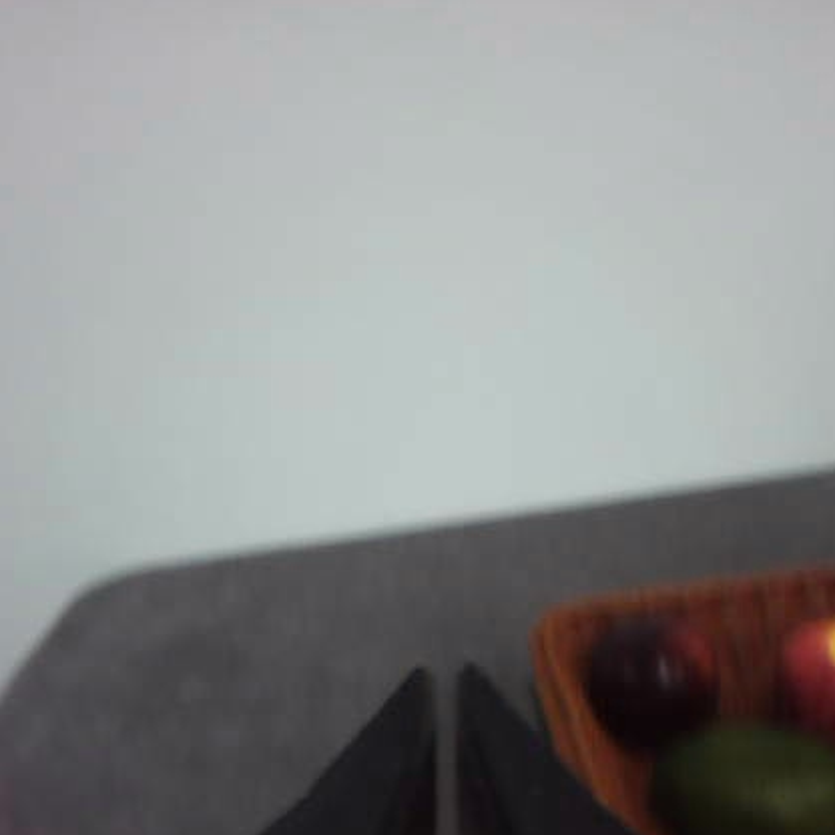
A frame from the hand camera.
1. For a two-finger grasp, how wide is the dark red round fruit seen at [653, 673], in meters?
0.060 meters.
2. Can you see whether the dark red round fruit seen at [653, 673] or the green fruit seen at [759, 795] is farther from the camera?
The dark red round fruit.
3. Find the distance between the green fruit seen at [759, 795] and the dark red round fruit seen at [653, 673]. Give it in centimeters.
8.7 centimeters.
